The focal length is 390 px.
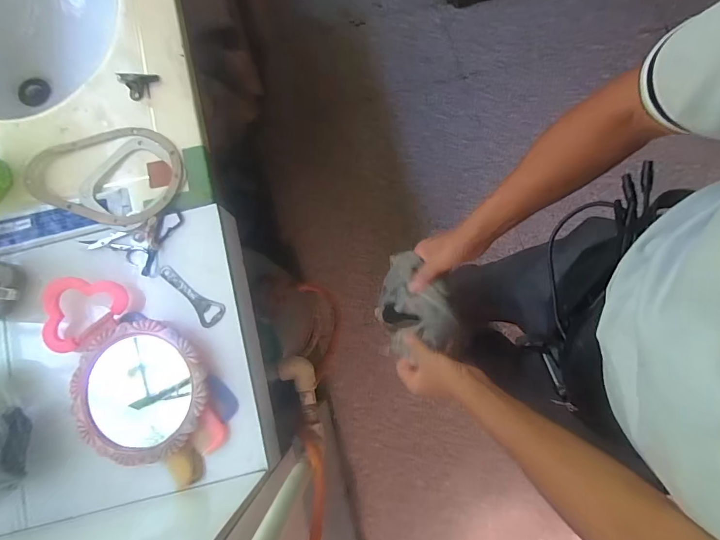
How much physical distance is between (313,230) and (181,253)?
874 millimetres

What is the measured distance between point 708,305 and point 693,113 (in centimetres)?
15.1

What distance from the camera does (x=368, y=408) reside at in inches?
49.00

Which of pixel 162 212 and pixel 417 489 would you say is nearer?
pixel 162 212

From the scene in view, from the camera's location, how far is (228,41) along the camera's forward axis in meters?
1.225

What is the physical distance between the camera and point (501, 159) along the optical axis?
149.6 centimetres

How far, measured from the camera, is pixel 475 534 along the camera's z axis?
117.8 centimetres

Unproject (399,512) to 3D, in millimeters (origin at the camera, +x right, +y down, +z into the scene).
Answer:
(121, 747, 1196)

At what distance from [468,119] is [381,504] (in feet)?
4.528

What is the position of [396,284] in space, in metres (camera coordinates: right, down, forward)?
(0.058, 0.023, 0.614)

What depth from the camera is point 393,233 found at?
147.1 centimetres

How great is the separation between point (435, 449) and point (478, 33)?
1.551m

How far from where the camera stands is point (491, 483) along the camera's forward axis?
47.22 inches

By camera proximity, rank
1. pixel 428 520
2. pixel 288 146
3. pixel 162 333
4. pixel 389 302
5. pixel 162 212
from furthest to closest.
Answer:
pixel 288 146
pixel 428 520
pixel 389 302
pixel 162 212
pixel 162 333

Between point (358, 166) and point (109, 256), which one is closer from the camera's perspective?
point (109, 256)

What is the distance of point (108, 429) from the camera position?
1.093 meters

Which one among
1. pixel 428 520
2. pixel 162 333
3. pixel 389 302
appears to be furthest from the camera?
pixel 428 520

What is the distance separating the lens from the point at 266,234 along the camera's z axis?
4.246 ft

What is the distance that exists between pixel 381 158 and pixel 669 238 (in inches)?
49.00

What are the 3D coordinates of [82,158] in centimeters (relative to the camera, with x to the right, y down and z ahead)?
(-39.6, -15.9, 55.4)

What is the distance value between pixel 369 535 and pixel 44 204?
1.199 m

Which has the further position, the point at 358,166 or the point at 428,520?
the point at 358,166

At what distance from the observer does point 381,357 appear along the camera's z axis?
128.5cm
